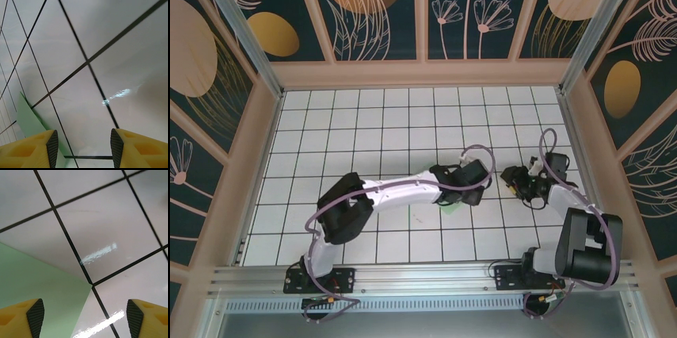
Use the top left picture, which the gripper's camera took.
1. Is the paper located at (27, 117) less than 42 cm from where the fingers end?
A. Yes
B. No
A
